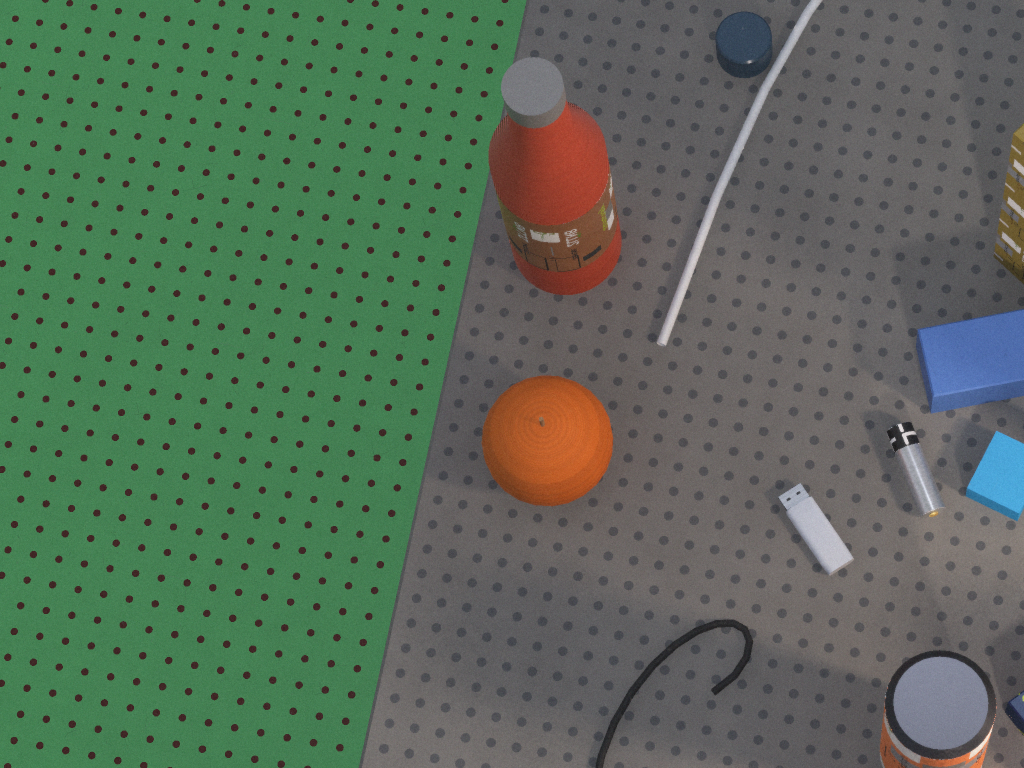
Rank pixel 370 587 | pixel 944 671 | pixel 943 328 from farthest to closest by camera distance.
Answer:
1. pixel 370 587
2. pixel 943 328
3. pixel 944 671

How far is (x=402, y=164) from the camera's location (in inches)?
100.20

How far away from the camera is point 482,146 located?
254.4cm

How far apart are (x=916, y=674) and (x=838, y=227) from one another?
306 millimetres

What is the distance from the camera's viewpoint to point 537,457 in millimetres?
1710

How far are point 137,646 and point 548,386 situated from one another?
813mm

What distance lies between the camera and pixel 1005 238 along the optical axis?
68.50 inches

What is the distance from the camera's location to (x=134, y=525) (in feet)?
8.142

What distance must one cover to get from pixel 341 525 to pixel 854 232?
767 millimetres

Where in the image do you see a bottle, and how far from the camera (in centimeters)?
[553,183], 164.9 centimeters

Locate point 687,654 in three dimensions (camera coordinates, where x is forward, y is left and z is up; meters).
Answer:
(1.735, -0.092, -0.142)

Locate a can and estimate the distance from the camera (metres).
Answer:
[937,713], 1.580 metres

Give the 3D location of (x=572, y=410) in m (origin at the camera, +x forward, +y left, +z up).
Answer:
(1.716, -0.031, -0.014)

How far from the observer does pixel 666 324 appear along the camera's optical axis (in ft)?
5.846

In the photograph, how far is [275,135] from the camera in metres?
2.561

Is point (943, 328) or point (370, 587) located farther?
point (370, 587)

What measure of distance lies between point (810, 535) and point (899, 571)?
0.165 ft

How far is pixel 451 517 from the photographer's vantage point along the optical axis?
1.767 metres
